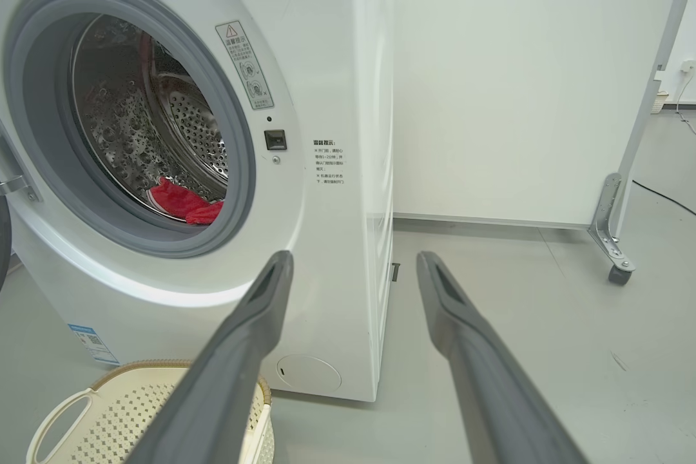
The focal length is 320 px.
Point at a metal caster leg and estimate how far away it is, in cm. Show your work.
Pixel: (621, 271)
Endpoints: (602, 189), (617, 284)
Size in the image = sqrt((617 - 602)^2 + (284 - 189)^2) = 96 px
Actual size ≈ 23.6 cm
Depth = focal length * actual size / size in the image = 320 * 23.6 / 96 = 78.7 cm
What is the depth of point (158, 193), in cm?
47.5
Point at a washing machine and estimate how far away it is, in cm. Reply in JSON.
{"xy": [102, 95], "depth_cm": 52.5}
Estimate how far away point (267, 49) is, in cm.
26.9
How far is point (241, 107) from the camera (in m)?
0.31
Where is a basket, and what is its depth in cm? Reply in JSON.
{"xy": [128, 395], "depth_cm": 47.7}
